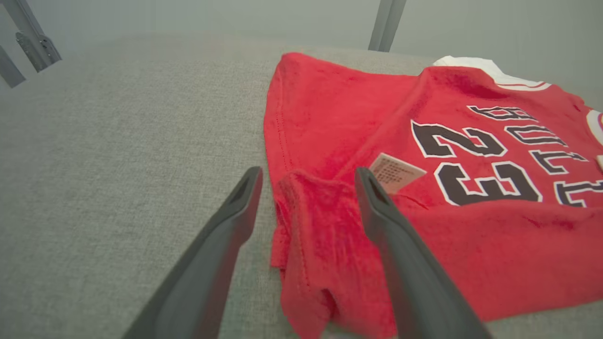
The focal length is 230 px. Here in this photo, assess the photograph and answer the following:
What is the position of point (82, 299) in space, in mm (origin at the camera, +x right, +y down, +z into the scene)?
(-114, 72, 111)

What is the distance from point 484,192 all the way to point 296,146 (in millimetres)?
146

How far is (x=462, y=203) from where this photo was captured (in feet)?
0.54

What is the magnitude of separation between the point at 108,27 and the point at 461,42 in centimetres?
102.6

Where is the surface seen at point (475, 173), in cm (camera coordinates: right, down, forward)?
(13.7, 1.1, 18.1)

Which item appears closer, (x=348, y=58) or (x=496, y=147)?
(x=496, y=147)

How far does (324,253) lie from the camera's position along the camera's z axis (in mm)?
122

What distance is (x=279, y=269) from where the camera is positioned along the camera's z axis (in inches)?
5.10

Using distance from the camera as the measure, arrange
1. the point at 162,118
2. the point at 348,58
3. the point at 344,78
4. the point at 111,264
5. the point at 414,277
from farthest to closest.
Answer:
the point at 348,58
the point at 344,78
the point at 162,118
the point at 111,264
the point at 414,277

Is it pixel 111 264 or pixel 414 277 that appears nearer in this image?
pixel 414 277

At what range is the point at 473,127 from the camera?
21.9 cm

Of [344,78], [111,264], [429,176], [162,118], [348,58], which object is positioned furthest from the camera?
[348,58]

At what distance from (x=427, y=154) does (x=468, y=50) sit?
71.1 cm

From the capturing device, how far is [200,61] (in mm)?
285

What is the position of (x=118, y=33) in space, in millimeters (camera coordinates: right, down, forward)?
(-536, -367, 644)

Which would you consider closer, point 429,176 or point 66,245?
point 66,245

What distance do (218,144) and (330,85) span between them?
0.408 feet

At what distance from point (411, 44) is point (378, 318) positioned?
2.496 ft

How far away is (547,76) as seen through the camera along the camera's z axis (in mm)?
726

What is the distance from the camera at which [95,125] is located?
0.19 m

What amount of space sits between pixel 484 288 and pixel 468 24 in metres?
0.77

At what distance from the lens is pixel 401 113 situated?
21.3cm

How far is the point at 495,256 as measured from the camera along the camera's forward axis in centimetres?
13.5
